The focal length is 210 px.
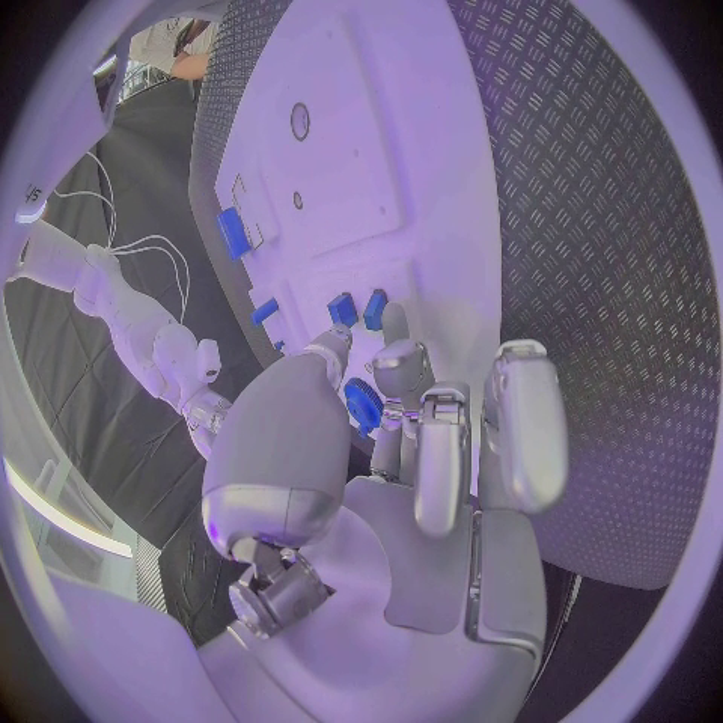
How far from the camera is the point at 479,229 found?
8.4 centimetres

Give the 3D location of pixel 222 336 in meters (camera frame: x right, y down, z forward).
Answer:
(-0.814, -0.117, 0.988)

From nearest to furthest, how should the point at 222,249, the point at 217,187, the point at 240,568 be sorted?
the point at 217,187 → the point at 222,249 → the point at 240,568

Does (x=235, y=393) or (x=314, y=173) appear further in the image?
(x=235, y=393)

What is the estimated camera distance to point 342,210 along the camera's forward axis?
0.12 metres

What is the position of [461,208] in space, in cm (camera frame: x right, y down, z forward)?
(4.8, -6.1, 8.4)

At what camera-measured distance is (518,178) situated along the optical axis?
0.208 feet

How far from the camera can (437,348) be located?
139 millimetres

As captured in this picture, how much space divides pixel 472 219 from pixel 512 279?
34 millimetres

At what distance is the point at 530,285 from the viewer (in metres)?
0.08

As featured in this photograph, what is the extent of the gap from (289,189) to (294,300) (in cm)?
11.5

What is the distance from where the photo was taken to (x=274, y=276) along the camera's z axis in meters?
0.25

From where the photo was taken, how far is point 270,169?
5.86 inches

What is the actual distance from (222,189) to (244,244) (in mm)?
116

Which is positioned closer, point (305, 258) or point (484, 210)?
point (484, 210)

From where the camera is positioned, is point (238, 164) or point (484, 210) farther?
point (238, 164)

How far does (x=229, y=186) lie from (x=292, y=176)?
0.19 meters

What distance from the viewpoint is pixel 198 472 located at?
2.885ft

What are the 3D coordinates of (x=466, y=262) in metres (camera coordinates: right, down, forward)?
(0.054, -0.043, 0.097)

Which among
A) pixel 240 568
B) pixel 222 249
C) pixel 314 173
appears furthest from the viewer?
pixel 240 568

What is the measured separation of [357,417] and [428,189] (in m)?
0.21

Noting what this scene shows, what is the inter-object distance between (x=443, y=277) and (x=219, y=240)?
1.683 ft

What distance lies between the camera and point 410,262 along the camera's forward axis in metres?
0.12
